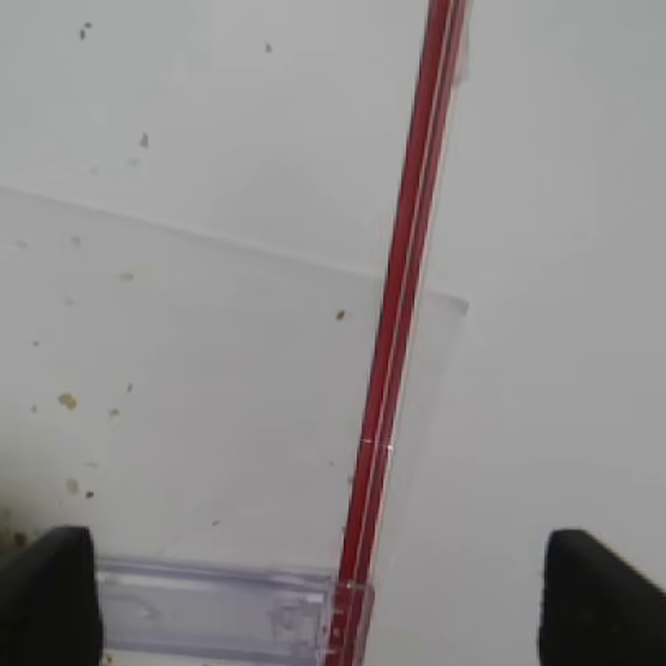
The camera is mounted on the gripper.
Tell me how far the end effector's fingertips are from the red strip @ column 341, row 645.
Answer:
182 millimeters
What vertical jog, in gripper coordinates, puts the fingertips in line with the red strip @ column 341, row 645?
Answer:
down: 124 millimeters
